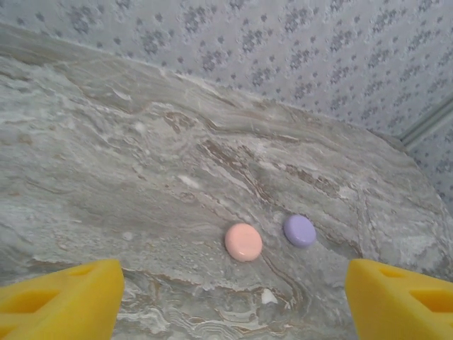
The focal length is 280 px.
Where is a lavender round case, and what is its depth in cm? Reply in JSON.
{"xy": [299, 229], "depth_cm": 39.5}
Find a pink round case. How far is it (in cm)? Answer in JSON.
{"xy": [244, 241], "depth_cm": 34.4}
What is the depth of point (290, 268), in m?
0.372
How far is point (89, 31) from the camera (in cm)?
47.0
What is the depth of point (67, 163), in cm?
32.6
